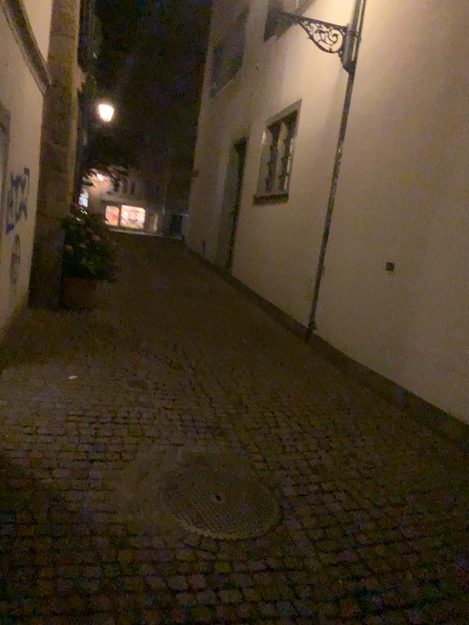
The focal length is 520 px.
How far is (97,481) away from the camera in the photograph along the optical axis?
9.67ft

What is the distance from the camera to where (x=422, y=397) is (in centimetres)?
444

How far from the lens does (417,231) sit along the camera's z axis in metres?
4.57

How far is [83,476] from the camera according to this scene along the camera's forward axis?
297cm

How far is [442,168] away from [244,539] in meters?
3.35

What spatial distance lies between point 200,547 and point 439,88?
13.4 feet

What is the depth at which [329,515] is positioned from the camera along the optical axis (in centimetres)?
296

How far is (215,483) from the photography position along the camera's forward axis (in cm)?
314

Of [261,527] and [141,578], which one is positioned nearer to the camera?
[141,578]

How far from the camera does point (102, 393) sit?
13.6 ft

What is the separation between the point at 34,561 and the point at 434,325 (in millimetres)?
3383

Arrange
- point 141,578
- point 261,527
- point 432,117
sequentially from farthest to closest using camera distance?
point 432,117
point 261,527
point 141,578

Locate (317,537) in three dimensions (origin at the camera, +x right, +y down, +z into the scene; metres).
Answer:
(0.45, 1.23, 2.76)

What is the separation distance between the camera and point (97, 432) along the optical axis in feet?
11.5

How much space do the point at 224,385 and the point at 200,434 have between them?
1.07 meters

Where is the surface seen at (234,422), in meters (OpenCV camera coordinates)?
(0.01, 0.91, 4.04)

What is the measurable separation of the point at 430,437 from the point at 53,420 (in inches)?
110

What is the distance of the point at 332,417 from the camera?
4.30 meters

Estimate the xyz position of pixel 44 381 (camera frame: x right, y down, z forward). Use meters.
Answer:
(-1.53, 0.61, 4.18)

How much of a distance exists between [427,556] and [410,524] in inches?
10.7

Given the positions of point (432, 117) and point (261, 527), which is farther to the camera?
point (432, 117)

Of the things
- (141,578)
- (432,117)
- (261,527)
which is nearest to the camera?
(141,578)
